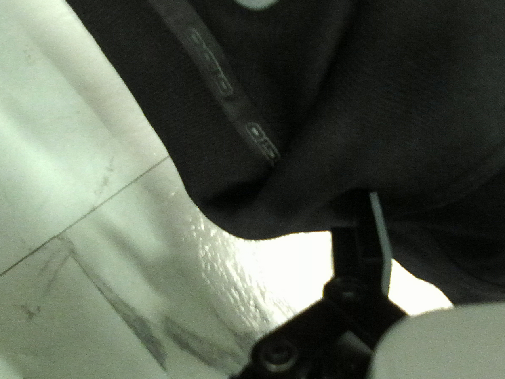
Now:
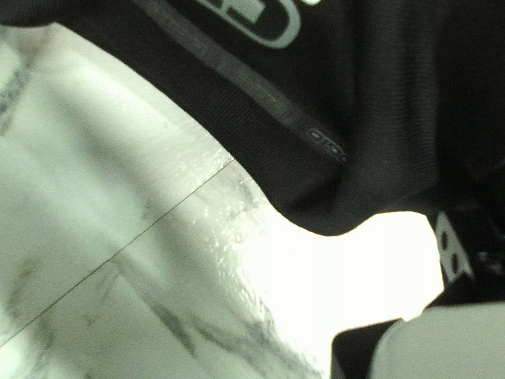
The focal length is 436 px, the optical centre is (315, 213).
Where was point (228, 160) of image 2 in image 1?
hidden
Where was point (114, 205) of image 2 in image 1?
[65, 164]
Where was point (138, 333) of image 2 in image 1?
[92, 333]
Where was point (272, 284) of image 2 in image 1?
[273, 285]
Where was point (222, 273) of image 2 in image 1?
[206, 266]
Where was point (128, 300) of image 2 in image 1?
[81, 290]
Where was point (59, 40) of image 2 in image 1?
out of view
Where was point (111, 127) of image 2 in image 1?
[62, 52]
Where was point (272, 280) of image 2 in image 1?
[273, 279]
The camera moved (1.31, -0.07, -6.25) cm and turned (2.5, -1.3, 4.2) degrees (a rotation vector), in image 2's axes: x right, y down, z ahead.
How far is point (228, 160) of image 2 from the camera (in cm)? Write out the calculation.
In image 1: hidden, so can't triangulate
Estimated depth: about 22.7 cm
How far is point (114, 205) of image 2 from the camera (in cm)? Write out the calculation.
In image 1: (65, 164)
Lens distortion: small
Corrected for the turn = (65, 164) rotated by (-2.5, 1.3, -4.2) degrees = (77, 201)
Disparity in x = 77 - 114 = -37 px
Pixels from centre = 77 - 315 = -238 px
Depth = (focal length * move right - pixels from centre * move ahead) / disparity = (436 * 1.31 - (-238) * (-6.25)) / (-37) = (571.16 - 1487.5) / (-37) = -916.34 / (-37) = 24.8 cm
